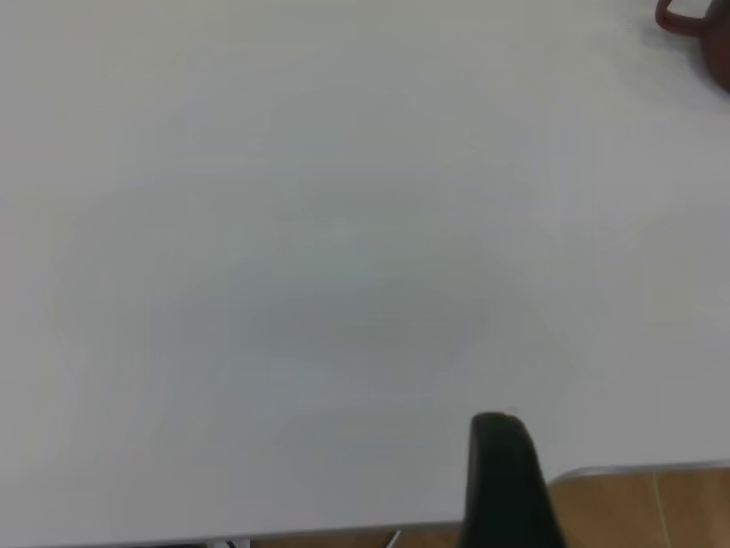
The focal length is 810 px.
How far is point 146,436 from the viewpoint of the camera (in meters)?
0.46

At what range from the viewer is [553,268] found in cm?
50.2

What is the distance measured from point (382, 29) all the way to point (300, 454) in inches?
12.11

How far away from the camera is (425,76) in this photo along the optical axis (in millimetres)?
564

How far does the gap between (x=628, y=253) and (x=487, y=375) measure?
0.398 feet

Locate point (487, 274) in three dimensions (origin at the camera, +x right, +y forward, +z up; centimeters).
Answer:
(7.6, 50.0, 0.0)

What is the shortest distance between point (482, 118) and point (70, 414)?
0.32m

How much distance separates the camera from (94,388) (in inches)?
18.59

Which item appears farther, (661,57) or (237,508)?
(661,57)

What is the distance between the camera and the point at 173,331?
19.15 inches

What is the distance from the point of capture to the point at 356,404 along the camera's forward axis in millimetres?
466

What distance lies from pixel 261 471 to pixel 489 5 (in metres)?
0.36

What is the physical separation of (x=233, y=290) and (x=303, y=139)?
0.12 m

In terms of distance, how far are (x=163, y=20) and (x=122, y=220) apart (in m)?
0.16

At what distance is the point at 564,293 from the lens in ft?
1.62

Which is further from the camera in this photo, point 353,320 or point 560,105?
point 560,105

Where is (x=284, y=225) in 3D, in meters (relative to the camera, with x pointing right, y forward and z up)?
(-0.051, 0.516, 0.031)

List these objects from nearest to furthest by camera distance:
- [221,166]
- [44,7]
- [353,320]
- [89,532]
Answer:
1. [89,532]
2. [353,320]
3. [221,166]
4. [44,7]

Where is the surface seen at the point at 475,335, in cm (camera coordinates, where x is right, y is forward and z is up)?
(6.6, 48.3, -3.7)

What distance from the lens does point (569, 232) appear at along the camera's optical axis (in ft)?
1.68

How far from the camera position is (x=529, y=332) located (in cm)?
48.4

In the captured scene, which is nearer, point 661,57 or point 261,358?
point 261,358

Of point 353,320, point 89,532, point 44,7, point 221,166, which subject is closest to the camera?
point 89,532
